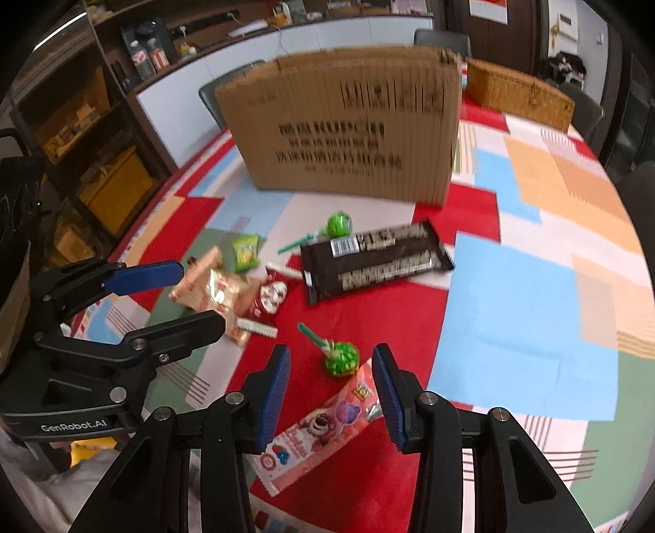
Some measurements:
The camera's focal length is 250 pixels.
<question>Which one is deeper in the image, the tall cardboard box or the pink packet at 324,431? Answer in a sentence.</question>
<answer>The tall cardboard box, it's more distant.</answer>
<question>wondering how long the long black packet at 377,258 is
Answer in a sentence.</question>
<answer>It's about 12.7 centimetres long.</answer>
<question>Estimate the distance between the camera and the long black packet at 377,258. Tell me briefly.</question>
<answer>About 20.9 centimetres from the camera.</answer>
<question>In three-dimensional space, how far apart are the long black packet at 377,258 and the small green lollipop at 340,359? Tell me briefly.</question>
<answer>Around 8.9 centimetres, point to point.</answer>
